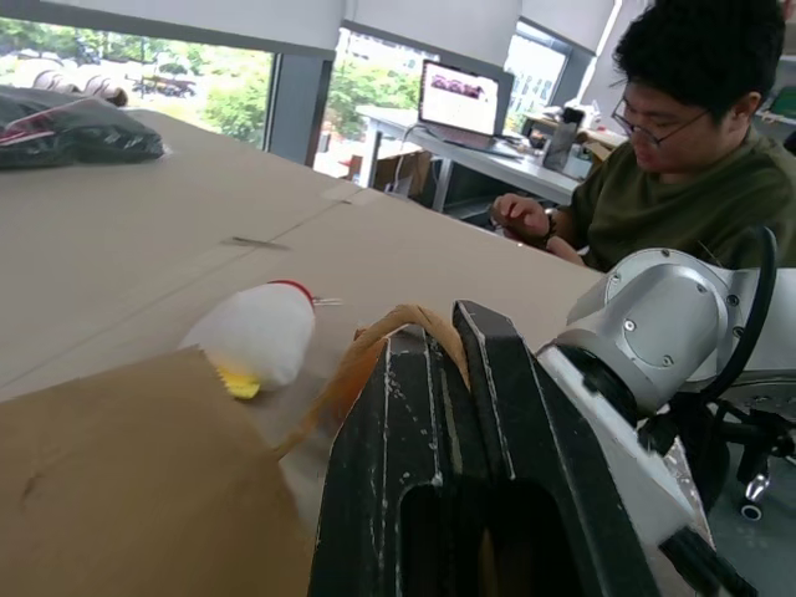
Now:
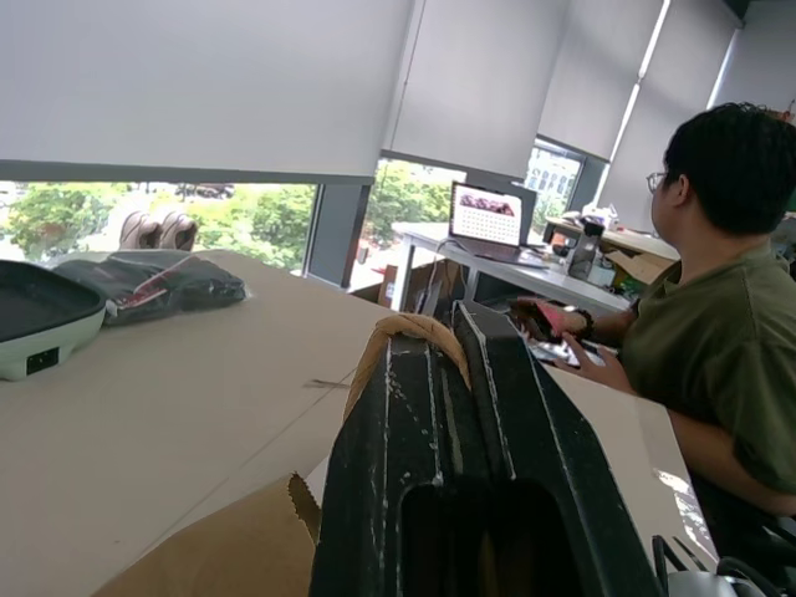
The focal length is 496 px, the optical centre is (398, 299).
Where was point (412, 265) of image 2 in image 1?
[378, 155]
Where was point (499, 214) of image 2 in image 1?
[473, 99]
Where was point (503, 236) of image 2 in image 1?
[476, 124]
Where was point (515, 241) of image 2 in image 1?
[489, 131]
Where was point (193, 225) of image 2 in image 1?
[121, 93]
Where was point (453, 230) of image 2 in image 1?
[422, 115]
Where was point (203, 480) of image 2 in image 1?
[68, 331]
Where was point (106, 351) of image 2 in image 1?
out of view
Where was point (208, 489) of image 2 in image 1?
[72, 340]
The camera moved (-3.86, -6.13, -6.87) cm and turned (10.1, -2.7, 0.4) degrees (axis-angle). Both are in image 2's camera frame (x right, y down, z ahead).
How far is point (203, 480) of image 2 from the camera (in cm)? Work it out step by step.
In image 1: (68, 331)
Lens distortion: small
With the camera's turn undone = (68, 331) rotated by (-10.1, 2.7, -0.4) degrees = (93, 421)
Disparity in x = 93 - 203 = -110 px
Pixels from centre = 93 - 398 = -305 px
Depth = (focal length · move right - pixels from centre · move ahead) / disparity = (496 · (-3.86) - (-305) · (-6.87)) / (-110) = (-1914.56 - 2095.35) / (-110) = -4009.91 / (-110) = 36.5 cm
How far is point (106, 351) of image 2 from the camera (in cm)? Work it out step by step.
In image 1: out of view, so can't triangulate
Depth ≈ 48.6 cm
